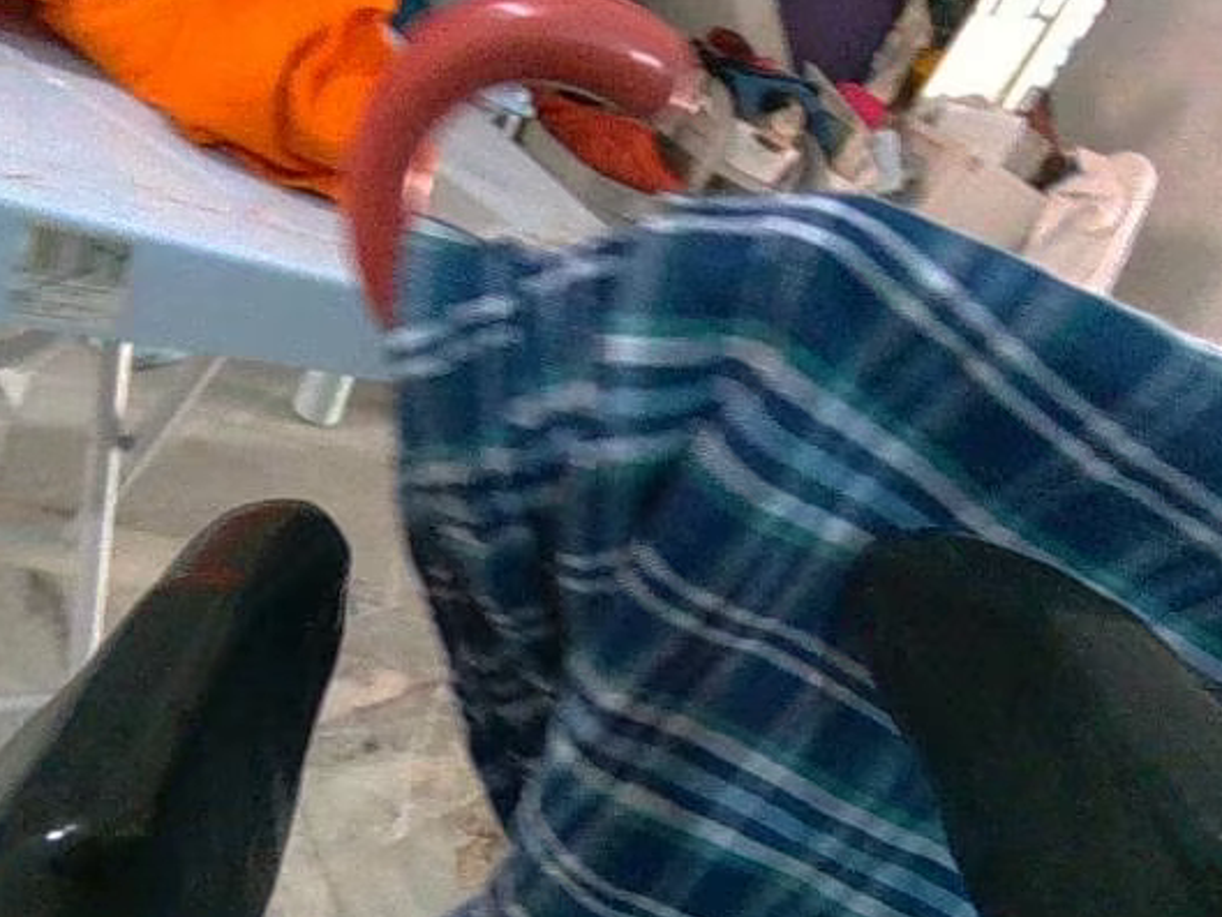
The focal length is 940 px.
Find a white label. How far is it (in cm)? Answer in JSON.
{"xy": [70, 278], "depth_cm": 31.6}
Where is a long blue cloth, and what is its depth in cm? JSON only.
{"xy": [666, 421], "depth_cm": 9.5}
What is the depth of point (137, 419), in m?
0.82
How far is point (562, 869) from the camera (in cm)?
11.4
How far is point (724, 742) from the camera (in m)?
0.11
